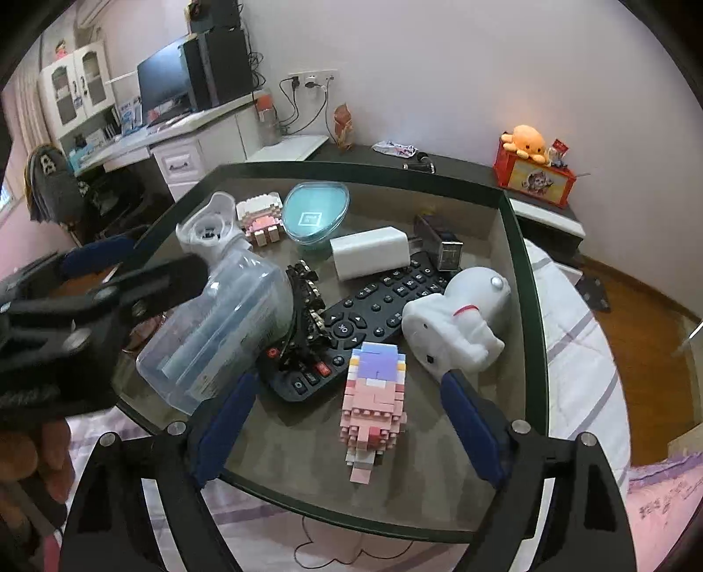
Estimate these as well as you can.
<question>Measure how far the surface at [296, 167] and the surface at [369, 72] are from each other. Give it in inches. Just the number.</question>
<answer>42.1</answer>
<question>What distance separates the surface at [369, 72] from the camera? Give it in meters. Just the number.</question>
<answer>0.852</answer>
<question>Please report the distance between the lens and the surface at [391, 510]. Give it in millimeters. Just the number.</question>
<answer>107</answer>
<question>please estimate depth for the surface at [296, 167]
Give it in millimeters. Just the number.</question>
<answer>226</answer>
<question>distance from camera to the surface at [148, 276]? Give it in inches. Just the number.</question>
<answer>3.0</answer>
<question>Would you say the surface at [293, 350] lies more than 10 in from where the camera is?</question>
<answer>no</answer>
